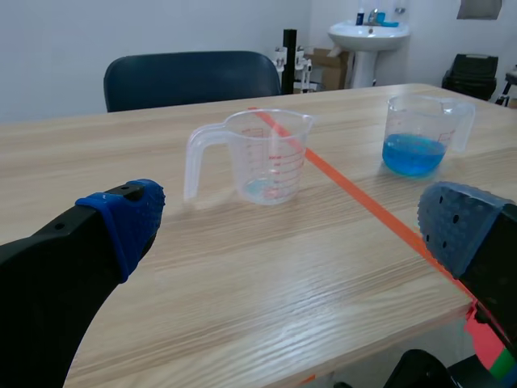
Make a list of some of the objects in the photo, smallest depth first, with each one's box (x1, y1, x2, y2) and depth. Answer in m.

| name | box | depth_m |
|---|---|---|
| clear plastic measuring cup | [184, 109, 313, 205] | 0.306 |
| clear plastic measuring cup | [382, 95, 476, 175] | 0.381 |
| dark blue chair | [104, 52, 281, 112] | 0.755 |
| white pedestal sink | [329, 22, 410, 88] | 2.195 |
| metal faucet | [364, 8, 380, 26] | 2.409 |
| soap bottle | [356, 7, 364, 26] | 2.450 |
| cardboard box | [305, 48, 349, 91] | 2.541 |

